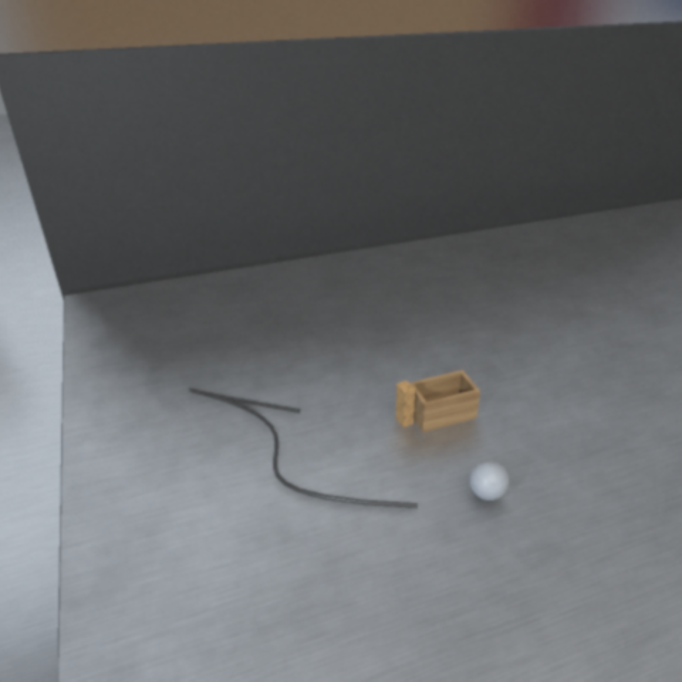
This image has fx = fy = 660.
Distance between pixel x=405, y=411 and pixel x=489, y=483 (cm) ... 14.4
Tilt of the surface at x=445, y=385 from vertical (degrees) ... 0
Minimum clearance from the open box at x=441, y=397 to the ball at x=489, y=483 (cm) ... 9.2
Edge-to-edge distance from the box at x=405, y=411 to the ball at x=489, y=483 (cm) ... 11.3
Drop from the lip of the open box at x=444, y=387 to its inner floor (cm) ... 3.7
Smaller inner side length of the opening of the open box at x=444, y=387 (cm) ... 3.6
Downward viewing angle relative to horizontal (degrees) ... 34
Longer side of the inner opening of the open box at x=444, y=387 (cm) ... 6.4
